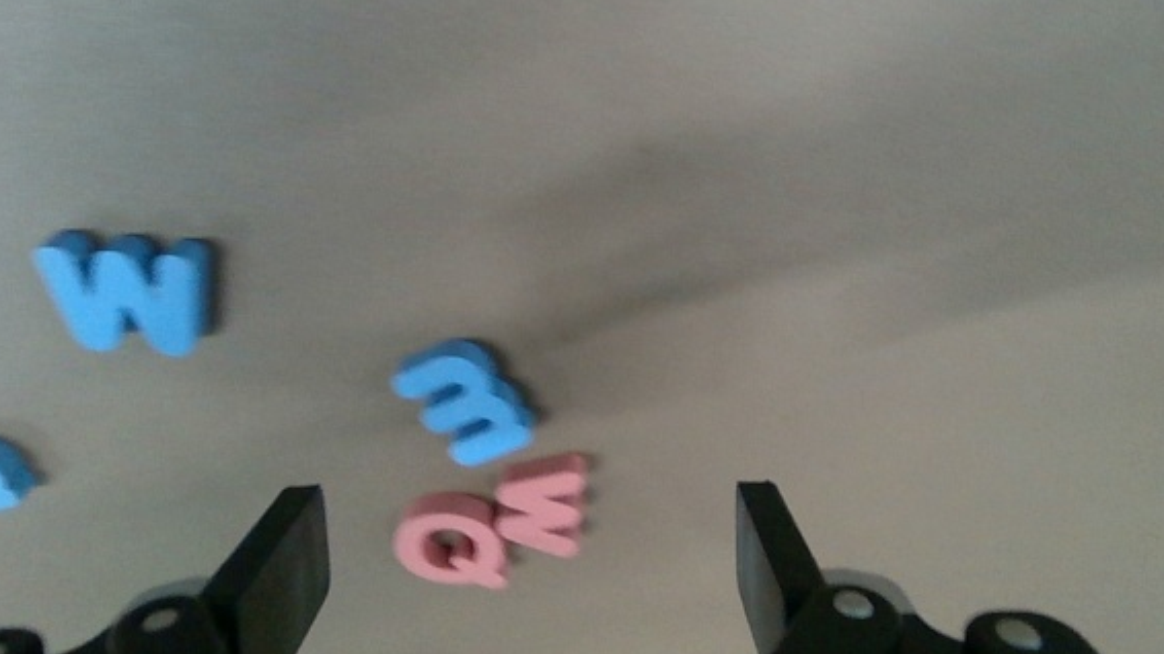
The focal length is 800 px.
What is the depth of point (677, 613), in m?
0.26
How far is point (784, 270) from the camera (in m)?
0.20
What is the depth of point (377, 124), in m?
0.18
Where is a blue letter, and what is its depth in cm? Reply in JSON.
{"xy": [116, 291], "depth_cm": 19.5}
